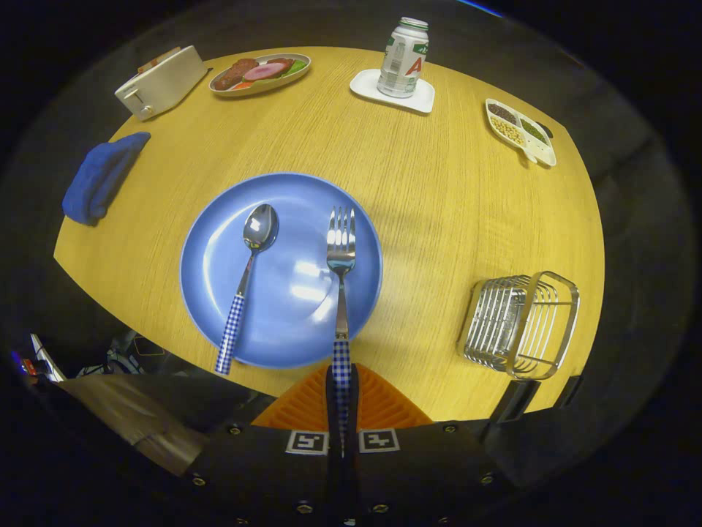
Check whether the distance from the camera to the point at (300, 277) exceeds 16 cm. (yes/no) yes
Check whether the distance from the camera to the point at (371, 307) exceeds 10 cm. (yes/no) yes
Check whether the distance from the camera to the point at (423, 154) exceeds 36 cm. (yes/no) no
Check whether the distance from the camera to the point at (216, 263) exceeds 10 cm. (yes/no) yes
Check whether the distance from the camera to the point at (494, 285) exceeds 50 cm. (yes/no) no
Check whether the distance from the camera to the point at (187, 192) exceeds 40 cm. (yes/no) no
